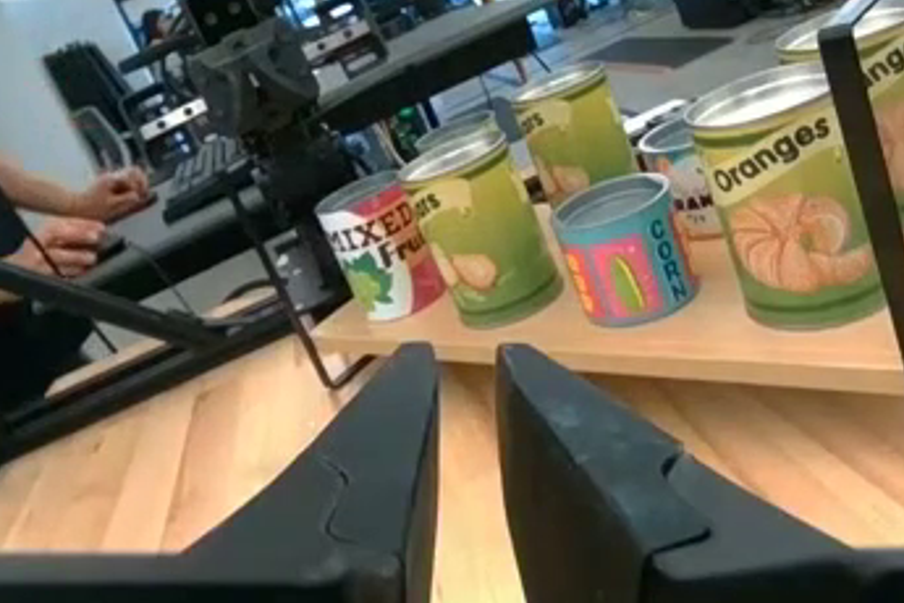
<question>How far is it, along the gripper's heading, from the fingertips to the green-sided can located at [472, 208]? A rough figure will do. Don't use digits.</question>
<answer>Three hundred fifty-six millimetres</answer>
